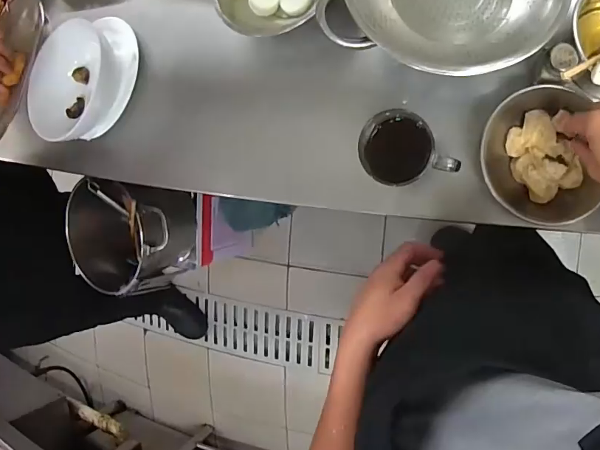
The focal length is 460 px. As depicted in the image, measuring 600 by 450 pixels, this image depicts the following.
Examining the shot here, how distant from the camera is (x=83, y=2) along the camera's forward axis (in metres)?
0.698

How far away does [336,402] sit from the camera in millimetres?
438

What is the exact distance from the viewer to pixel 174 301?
1665mm

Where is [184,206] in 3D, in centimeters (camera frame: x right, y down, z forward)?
(-31.0, -4.1, 118.1)

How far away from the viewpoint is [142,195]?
1.167 metres

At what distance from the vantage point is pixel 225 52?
0.604 meters

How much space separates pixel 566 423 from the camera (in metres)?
0.189

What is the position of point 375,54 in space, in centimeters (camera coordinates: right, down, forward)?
(8.9, -21.6, 54.5)

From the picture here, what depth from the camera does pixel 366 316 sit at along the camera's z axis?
0.452 meters

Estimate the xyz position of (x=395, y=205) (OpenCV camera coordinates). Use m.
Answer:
(0.118, -0.025, 0.556)

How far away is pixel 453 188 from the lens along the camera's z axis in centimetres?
51.9

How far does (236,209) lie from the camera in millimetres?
1257
